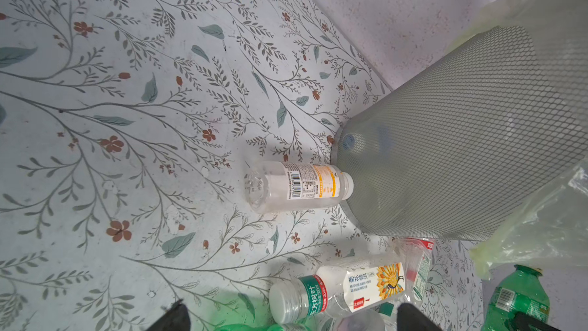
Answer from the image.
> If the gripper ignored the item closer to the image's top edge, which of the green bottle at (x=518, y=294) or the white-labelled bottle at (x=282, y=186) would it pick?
the green bottle
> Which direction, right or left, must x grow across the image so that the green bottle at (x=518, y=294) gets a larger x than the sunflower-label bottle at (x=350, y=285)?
right
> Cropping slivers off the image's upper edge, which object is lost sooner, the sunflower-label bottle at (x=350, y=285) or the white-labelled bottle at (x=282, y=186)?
the white-labelled bottle
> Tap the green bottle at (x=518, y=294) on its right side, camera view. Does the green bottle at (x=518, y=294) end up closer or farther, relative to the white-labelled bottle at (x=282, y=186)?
closer
